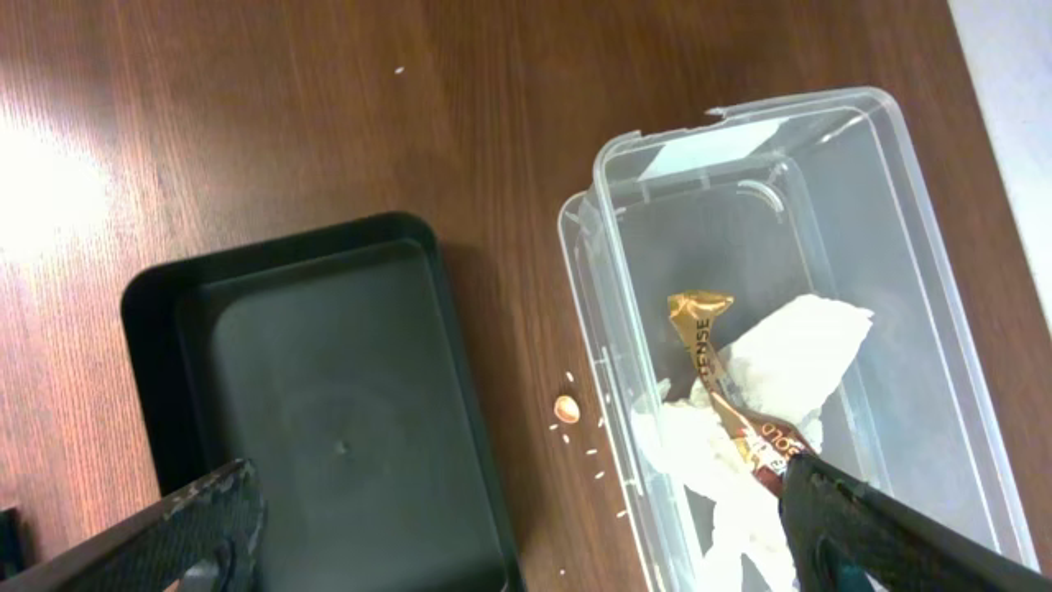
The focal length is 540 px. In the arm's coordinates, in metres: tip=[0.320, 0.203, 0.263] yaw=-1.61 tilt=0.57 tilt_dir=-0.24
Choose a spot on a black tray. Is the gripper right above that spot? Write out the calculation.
Black tray: pixel (293, 334)
Spot straight below the gripper: (475, 389)
Error right in the picture: about -0.120 m
Error up in the picture: about 0.034 m
Picture right, in the arm's axes = (cos(yaw), sin(yaw)) = (cos(-1.61), sin(-1.61)) = (-0.039, -0.999)
Picture up, in the arm's axes = (-sin(yaw), cos(yaw)) = (0.999, -0.039)
Move = error right * picture right + error up * picture up = -0.120 * (-0.039, -0.999) + 0.034 * (0.999, -0.039) = (0.039, 0.119) m
New position = tip + move = (0.320, 0.203) + (0.039, 0.119) = (0.359, 0.322) m
Distance to move = sqrt(0.039^2 + 0.119^2) = 0.125 m
Lined up (within 0.02 m)? 0.125 >= 0.02, so no
